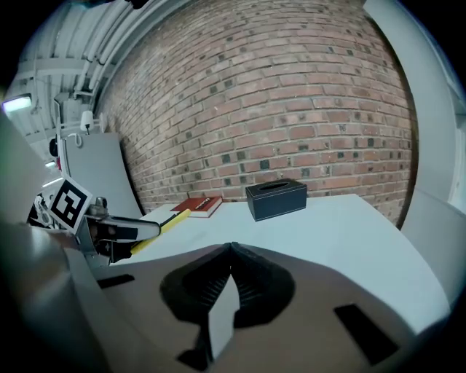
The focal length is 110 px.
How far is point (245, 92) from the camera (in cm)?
38.5
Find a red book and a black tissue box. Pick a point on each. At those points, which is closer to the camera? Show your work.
Red book: pixel (197, 206), depth ≈ 50.8 cm
Black tissue box: pixel (276, 199), depth ≈ 33.9 cm
Comparison: 33.9 < 50.8
Answer: black tissue box
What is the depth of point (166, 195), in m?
0.73
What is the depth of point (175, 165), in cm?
61.8
